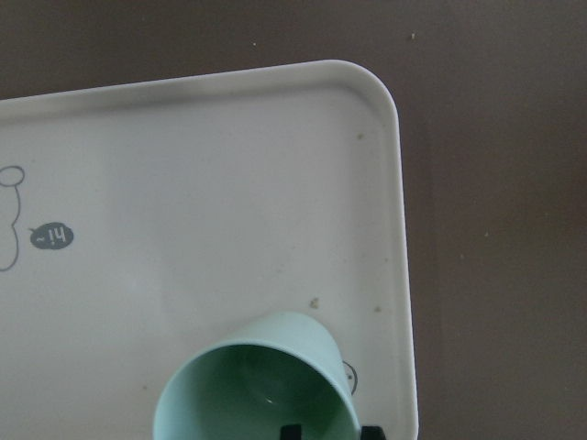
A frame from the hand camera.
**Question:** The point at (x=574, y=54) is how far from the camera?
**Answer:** From where the picture was taken, the point at (x=574, y=54) is about 0.211 metres away.

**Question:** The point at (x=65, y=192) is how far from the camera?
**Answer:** From where the picture was taken, the point at (x=65, y=192) is about 0.250 metres away.

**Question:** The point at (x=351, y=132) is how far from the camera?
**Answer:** From where the picture was taken, the point at (x=351, y=132) is about 0.226 metres away.

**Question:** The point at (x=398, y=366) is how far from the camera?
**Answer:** From where the picture was taken, the point at (x=398, y=366) is about 0.228 metres away.

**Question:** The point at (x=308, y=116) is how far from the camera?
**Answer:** From where the picture was taken, the point at (x=308, y=116) is about 0.229 metres away.

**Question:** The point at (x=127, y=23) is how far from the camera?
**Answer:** From where the picture was taken, the point at (x=127, y=23) is about 0.243 metres away.

